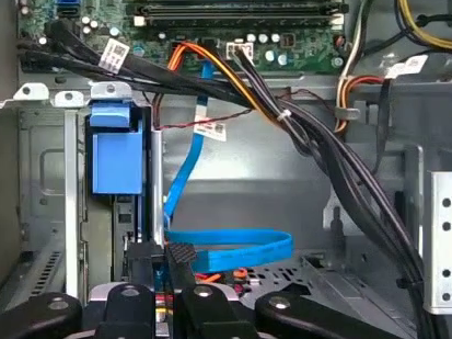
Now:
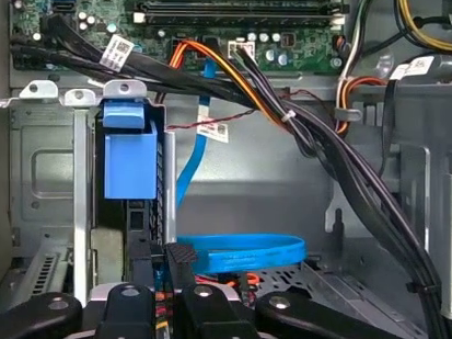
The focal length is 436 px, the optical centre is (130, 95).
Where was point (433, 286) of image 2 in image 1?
[421, 282]
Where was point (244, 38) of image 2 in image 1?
[243, 40]
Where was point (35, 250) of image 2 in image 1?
[43, 245]
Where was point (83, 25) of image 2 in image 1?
[87, 29]
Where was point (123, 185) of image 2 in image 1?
[110, 181]
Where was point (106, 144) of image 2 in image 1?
[94, 142]
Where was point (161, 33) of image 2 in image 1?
[162, 35]
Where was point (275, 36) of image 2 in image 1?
[274, 37]
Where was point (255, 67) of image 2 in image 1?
[252, 67]
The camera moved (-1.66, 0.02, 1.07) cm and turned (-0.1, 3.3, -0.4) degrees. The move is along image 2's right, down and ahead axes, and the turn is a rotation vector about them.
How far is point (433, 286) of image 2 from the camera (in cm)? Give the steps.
Same point in image 1: (421, 282)
Lens distortion: too large to triangulate
Estimated depth ≈ 20.3 cm
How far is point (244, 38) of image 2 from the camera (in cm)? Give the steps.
Same point in image 1: (243, 40)
Lens distortion: small
Without the rotation = (243, 40) rotated by (0.1, -3.3, 0.4) degrees = (217, 41)
Disparity in x = 217 - 244 = -27 px
Pixels from centre = 217 - 130 = 87 px
Depth = (focal length × move right - pixels from centre × move ahead) / disparity = (436 × (-1.66) - 87 × 1.07) / (-27) = (-723.76 - 93.09) / (-27) = -816.85 / (-27) = 30.3 cm
